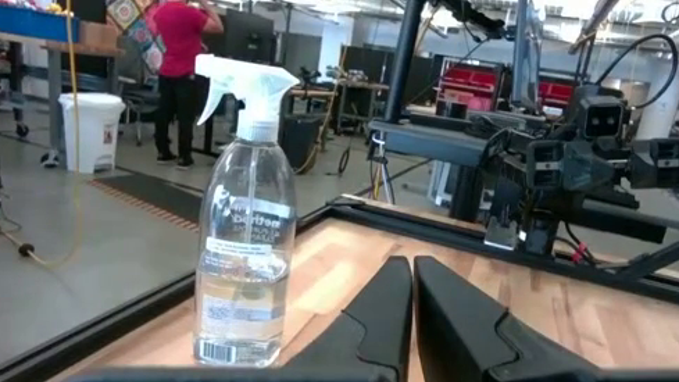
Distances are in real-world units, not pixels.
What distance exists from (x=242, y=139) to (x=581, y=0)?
5419 millimetres

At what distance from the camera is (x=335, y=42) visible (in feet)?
18.538

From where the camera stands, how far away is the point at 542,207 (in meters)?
0.704

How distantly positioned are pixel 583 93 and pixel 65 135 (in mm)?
3999

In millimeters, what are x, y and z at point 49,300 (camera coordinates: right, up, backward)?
(-1252, -476, -2020)

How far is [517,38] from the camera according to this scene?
1.060m

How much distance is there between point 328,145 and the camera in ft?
19.632

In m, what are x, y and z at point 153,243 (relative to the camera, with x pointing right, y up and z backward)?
(-1.092, -0.312, -2.729)

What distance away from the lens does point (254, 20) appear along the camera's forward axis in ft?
14.844

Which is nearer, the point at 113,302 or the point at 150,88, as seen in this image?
the point at 113,302

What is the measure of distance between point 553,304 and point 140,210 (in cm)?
312.2

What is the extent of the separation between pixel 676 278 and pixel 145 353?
0.782 metres

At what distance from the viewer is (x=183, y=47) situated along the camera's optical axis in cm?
407.3

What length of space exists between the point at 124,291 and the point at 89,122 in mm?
2078

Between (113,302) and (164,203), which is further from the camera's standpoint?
(164,203)

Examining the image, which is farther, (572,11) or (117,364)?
(572,11)

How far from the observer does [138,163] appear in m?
4.363

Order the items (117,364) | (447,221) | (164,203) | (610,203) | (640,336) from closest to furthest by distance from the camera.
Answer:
(117,364)
(640,336)
(447,221)
(610,203)
(164,203)

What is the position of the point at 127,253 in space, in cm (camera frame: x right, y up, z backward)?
(-116.9, -34.6, -256.3)

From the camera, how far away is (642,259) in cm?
66.2

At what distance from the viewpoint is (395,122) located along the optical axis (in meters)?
1.222

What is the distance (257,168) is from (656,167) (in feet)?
1.492

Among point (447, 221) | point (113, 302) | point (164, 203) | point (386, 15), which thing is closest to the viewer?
point (447, 221)
